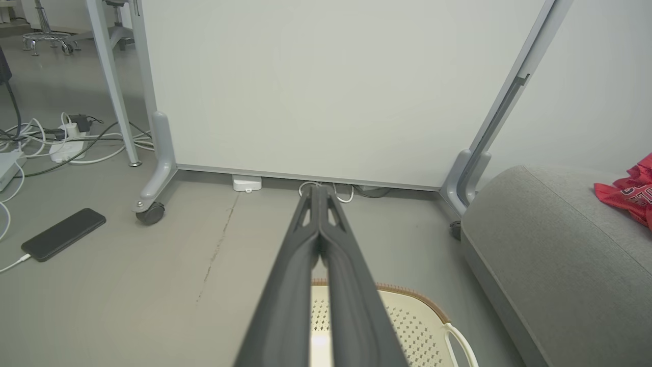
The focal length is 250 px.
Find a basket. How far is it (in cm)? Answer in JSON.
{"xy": [424, 329], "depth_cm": 43.4}
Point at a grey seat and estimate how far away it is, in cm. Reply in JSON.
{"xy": [558, 248], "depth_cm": 42.1}
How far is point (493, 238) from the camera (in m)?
0.56
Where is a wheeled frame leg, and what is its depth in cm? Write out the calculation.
Location: (148, 209)
Edges: (146, 224), (169, 126)
Span in pixels = sqrt((169 - 146)^2 + (224 - 126)^2) = 101 px
True span: about 27.7 cm
Distance = focal length * true span / span in pixels = 250 * 27.7 / 101 = 68.6 cm
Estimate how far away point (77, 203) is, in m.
0.67
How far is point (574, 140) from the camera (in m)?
0.83
